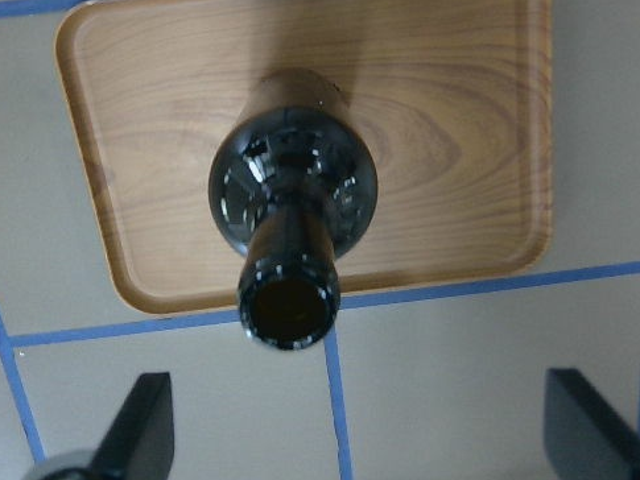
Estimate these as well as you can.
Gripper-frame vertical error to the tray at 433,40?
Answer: up: 11.5 cm
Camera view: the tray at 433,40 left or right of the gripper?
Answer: right
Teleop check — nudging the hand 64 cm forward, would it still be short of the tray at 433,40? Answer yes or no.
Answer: no
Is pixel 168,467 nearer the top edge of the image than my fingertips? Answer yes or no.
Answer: no
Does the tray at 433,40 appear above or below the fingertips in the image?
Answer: above
